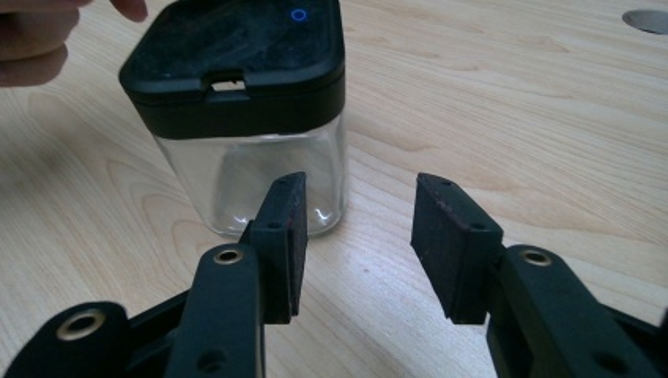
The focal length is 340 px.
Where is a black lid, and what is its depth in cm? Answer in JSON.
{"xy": [265, 43], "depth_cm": 10.9}
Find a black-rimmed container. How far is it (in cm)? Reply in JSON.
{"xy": [232, 77], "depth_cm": 10.1}
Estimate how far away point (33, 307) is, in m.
0.149
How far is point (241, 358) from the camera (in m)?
0.049
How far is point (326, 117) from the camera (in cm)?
11.1
